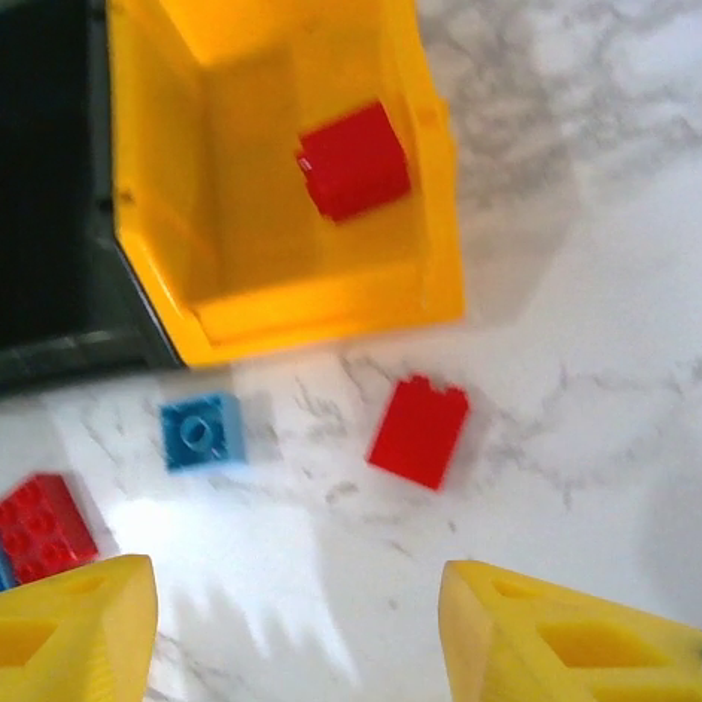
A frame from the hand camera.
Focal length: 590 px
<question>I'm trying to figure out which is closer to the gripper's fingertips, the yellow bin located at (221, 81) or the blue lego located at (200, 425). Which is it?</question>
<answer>The blue lego</answer>
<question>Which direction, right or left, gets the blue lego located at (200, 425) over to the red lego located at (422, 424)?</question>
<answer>Right</answer>
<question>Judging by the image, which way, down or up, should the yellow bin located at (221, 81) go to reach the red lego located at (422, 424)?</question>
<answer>Down</answer>
